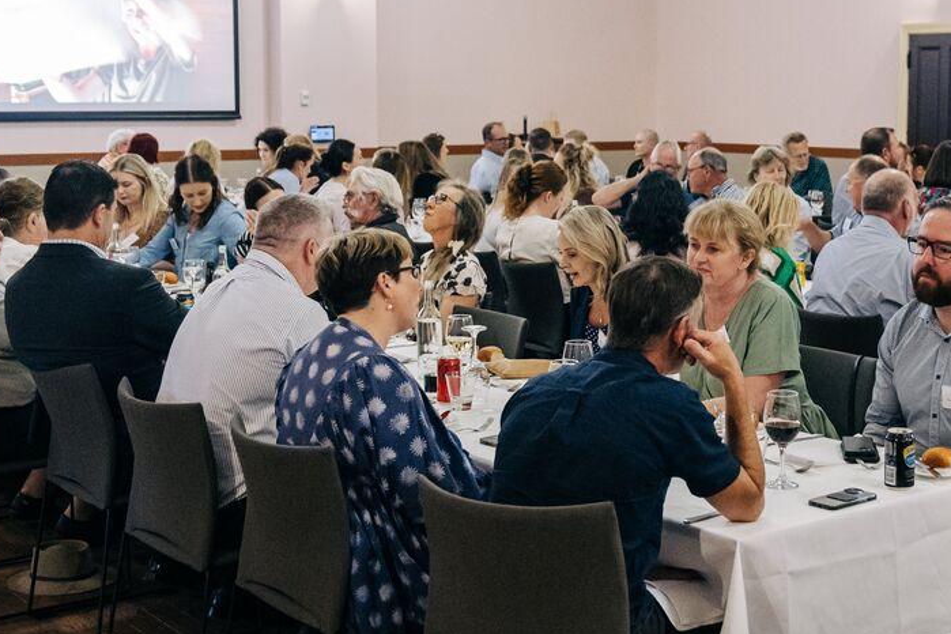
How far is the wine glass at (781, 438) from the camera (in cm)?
360.4
